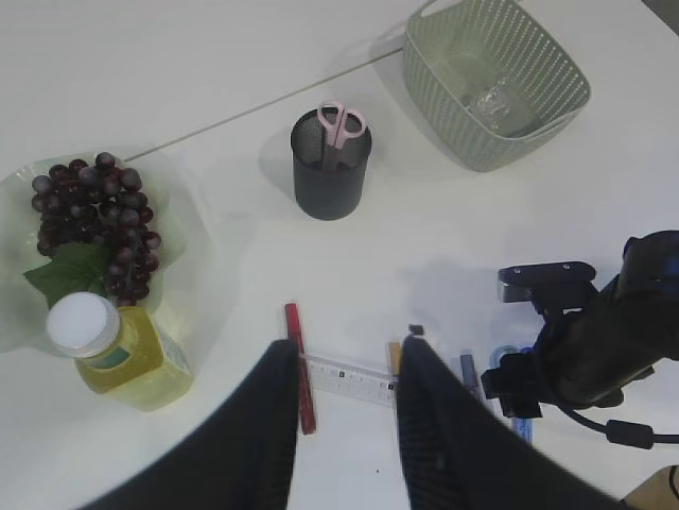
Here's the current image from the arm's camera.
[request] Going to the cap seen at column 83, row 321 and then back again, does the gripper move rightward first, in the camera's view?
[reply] no
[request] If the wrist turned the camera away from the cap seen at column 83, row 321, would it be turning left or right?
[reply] right
